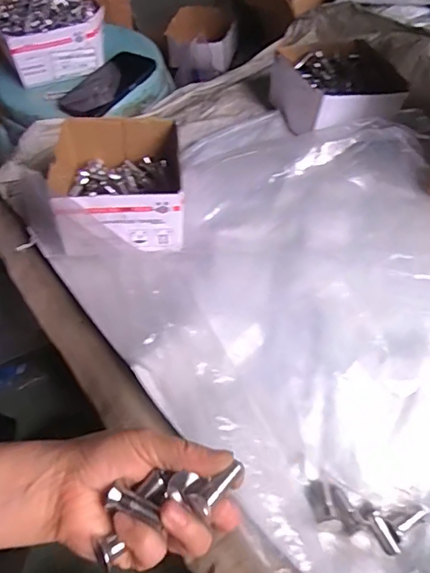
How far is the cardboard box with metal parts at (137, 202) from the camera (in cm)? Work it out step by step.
Endpoints: (47, 184), (181, 184)
Actual size ≈ 15.1 cm
Size in the image = 181 - 47 = 134 px
Focal length ≈ 480 px
Distance from the camera = focal length × actual size / size in the image = 480 × 15.1 / 134 = 54.1 cm
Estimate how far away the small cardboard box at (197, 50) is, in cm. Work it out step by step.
Endpoints: (201, 5), (201, 82)
Actual size ≈ 17.4 cm
Size in the image = 82 - 5 = 77 px
Distance from the camera = focal length × actual size / size in the image = 480 × 17.4 / 77 = 108.5 cm
